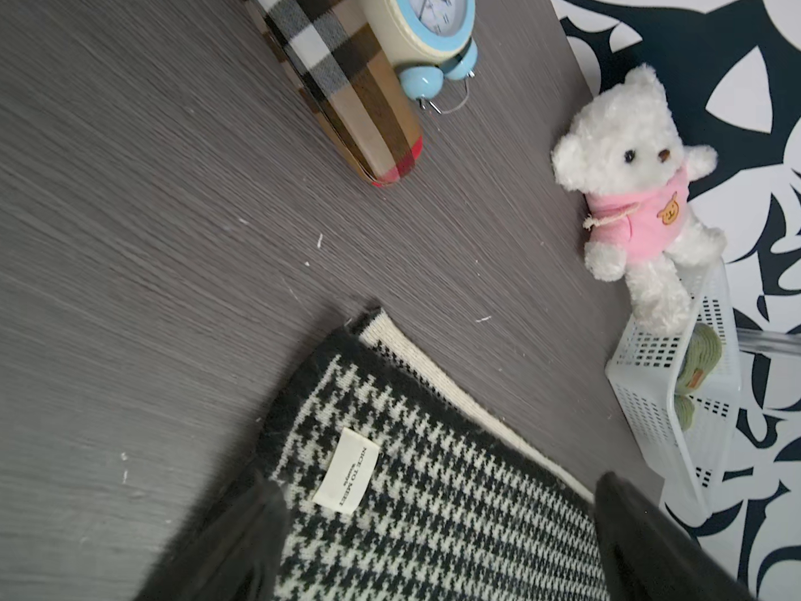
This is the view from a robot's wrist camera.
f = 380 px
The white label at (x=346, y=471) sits 217 mm from the gripper's fingertips.
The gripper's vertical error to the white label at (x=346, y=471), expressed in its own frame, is 156 mm down.
